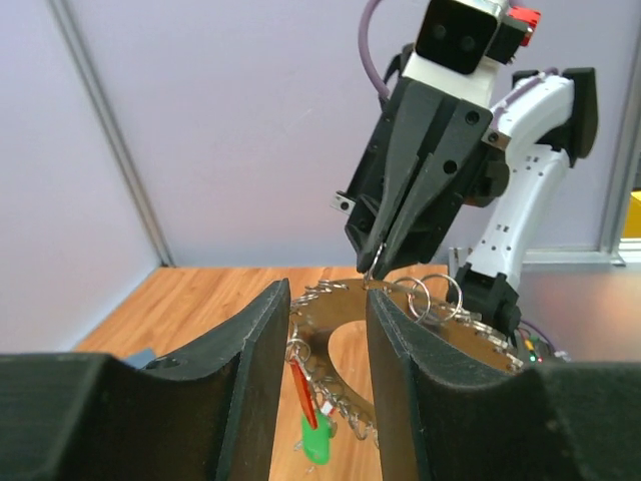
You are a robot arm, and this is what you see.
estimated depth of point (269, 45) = 72.8 cm
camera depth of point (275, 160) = 84.3 cm
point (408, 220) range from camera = 19.8 cm
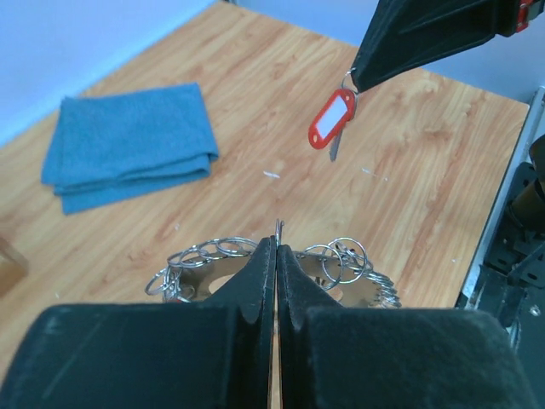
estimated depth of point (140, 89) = 61.9 cm
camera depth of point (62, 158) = 49.3 cm
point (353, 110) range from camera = 21.1 cm
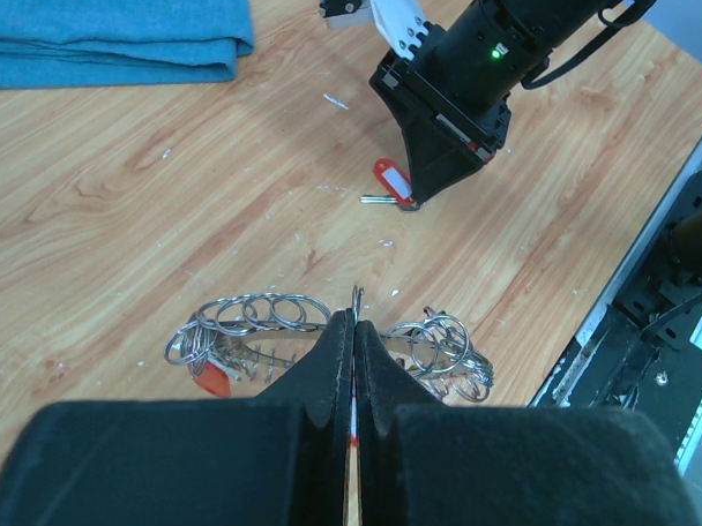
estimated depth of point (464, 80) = 28.4 cm
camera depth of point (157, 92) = 38.8 cm
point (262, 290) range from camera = 34.5 cm
